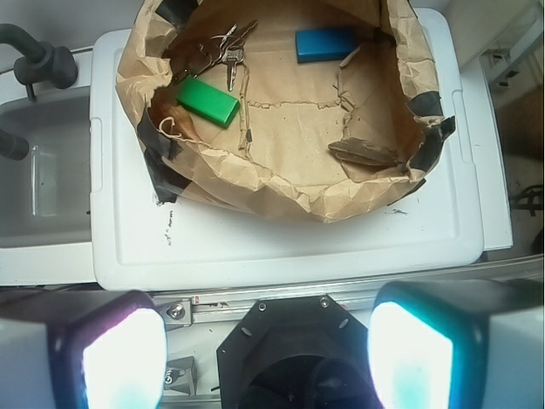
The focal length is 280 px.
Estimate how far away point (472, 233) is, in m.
0.29
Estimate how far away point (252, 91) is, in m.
0.31
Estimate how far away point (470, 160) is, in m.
0.29
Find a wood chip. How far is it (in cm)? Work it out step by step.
Location: (364, 153)
Opposite edges: (361, 164), (367, 140)
Span in pixels = sqrt((367 - 361)^2 + (164 - 140)^2) = 25 px
Actual span: about 2.4 cm
Depth = focal length * actual span / span in pixels = 280 * 2.4 / 25 = 26.9 cm
